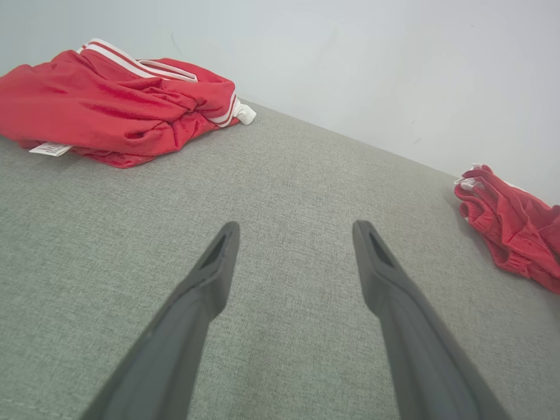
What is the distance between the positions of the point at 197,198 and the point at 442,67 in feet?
1.919

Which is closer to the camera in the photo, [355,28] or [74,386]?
[74,386]

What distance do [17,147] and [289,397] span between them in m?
0.295

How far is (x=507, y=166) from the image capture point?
637 millimetres

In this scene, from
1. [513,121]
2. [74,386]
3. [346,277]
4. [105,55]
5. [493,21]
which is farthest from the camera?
[513,121]

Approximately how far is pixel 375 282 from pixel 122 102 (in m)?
0.288

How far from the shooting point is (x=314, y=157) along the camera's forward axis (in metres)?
0.352

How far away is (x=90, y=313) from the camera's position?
0.547ft

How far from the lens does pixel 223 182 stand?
0.875 ft

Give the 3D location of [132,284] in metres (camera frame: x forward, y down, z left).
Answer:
(0.183, 0.048, 0.095)

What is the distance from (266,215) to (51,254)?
0.154 m

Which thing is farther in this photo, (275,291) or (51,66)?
(51,66)

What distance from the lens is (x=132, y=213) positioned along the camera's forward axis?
0.719 ft

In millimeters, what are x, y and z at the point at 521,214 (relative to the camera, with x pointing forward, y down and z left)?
(268, 5, -248)

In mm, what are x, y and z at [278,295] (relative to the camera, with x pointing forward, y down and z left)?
(200, 62, 1)

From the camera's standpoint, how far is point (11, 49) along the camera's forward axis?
680mm

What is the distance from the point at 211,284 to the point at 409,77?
65.3 centimetres

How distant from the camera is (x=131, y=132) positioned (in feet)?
0.800

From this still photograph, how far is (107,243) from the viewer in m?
0.197

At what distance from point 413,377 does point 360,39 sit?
2.114ft

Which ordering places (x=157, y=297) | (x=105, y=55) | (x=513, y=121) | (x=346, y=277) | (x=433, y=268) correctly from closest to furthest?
(x=157, y=297) < (x=346, y=277) < (x=433, y=268) < (x=105, y=55) < (x=513, y=121)

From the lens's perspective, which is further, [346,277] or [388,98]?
[388,98]

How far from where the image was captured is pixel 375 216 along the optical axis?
286 mm
